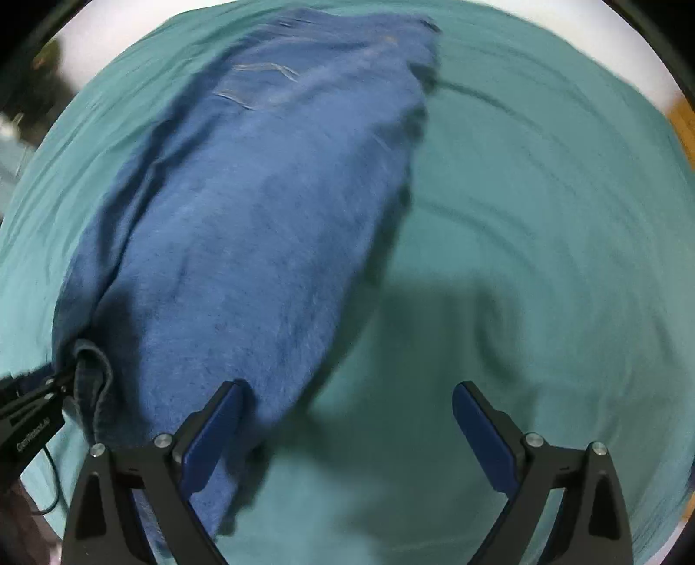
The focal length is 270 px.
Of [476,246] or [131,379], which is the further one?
[476,246]

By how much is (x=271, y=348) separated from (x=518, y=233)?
183 mm

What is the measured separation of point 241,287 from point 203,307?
0.077 ft

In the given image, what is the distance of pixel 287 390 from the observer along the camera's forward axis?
0.121 meters

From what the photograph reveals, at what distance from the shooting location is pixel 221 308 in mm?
121

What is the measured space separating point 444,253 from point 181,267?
6.16 inches

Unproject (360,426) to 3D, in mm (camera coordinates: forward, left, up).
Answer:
(139, -7, -73)

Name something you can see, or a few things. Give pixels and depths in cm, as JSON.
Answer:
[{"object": "teal cloth", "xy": [543, 217], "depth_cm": 16.9}, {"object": "shorts", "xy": [261, 217], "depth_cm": 13.0}]

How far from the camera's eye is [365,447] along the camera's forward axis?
0.136 metres

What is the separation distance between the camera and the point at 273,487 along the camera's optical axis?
129 mm

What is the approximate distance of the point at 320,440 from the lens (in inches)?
5.42

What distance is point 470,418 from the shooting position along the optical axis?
0.092 m

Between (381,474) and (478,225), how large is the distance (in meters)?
0.174

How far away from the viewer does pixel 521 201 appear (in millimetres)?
172

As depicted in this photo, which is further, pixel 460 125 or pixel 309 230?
pixel 460 125

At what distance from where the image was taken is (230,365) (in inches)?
4.60

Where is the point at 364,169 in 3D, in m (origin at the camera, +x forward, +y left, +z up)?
(0.144, -0.010, 0.074)
